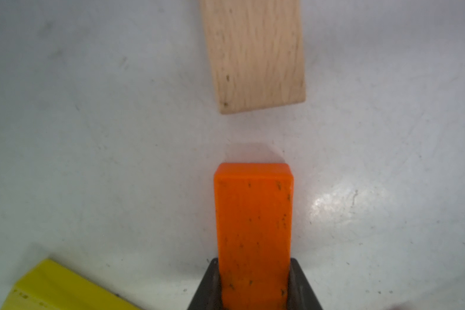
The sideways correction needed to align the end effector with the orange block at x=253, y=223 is 0.1 centimetres right.
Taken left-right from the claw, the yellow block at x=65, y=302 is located 8.2 centimetres left.
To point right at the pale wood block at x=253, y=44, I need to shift 0.1 centimetres right and 8.9 centimetres up.
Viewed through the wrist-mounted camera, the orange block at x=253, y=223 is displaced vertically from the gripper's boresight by 3.4 centimetres up.
